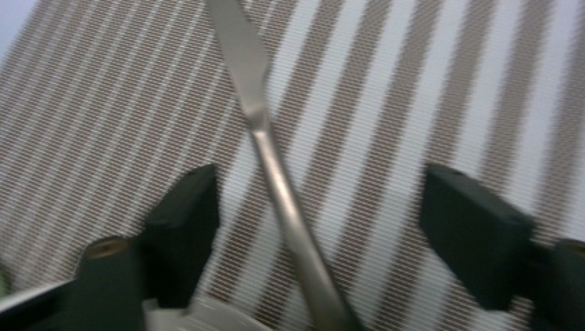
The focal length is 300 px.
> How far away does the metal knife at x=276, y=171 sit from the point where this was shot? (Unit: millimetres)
Estimated at 133 mm.
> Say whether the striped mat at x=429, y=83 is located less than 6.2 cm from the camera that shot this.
no
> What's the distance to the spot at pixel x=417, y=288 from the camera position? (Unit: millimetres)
116 mm.
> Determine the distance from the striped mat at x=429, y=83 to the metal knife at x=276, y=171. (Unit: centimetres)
approx 7.9 cm
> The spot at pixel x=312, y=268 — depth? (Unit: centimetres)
Looks like 12.2 cm.
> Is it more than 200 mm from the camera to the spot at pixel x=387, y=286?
no
